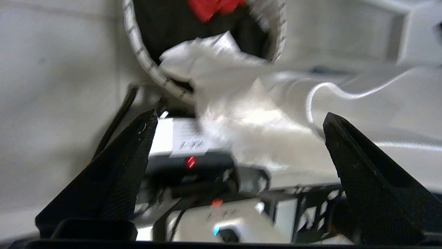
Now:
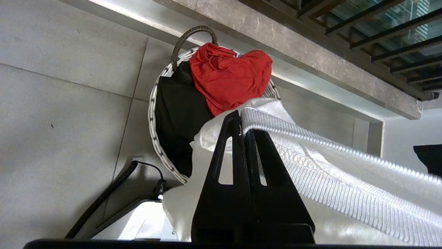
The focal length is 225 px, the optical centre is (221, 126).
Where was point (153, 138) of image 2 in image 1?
[137, 52]
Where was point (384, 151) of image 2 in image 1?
[407, 46]
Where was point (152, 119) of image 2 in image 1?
[134, 28]
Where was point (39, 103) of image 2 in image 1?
[20, 37]
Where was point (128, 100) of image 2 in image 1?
[112, 22]
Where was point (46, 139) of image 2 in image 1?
[42, 74]
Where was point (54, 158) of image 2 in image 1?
[57, 92]
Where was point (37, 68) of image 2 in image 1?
out of view
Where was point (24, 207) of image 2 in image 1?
[46, 140]
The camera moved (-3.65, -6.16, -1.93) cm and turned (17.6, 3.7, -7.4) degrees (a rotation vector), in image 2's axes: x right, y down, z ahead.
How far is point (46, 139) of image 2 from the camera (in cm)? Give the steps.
In image 1: (42, 74)
Lens distortion: small
With the camera's turn undone = (42, 74) rotated by (-17.6, -3.7, 7.4) degrees = (29, 119)
Shift in y = 119 − 139 = -20 px
Pixels from centre = 119 − 126 = -7 px
Depth = (focal length × move down − pixels from centre × move ahead) / shift = (225 × (-6.16) − (-7) × (-1.93)) / (-20) = (-1386 − 13.51) / (-20) = -1399.51 / (-20) = 70.0 cm
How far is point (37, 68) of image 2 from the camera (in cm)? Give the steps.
In image 1: out of view, so can't triangulate
Estimated depth ≈ 68.3 cm
